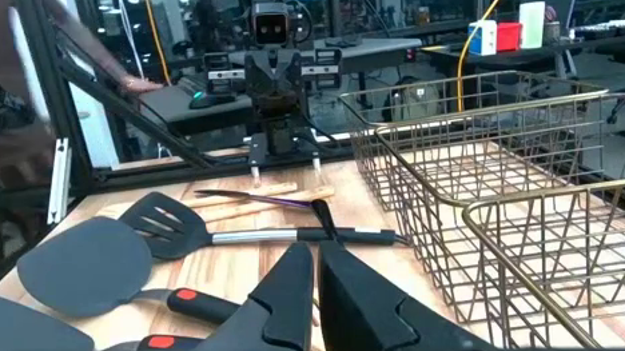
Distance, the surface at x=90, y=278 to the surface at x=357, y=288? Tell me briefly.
Somewhere around 16.6 in.
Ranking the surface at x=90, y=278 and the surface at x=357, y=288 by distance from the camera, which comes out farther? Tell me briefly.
The farther one is the surface at x=90, y=278.
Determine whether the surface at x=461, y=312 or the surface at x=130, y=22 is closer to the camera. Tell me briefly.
It's the surface at x=461, y=312.
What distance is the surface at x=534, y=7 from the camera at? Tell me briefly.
89.7 in, roughly.
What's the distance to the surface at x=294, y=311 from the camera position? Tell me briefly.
Its depth is about 2.7 in.
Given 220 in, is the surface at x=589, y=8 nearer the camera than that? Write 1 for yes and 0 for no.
1
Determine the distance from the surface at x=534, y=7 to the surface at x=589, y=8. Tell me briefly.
Best guess: 67.3 in.
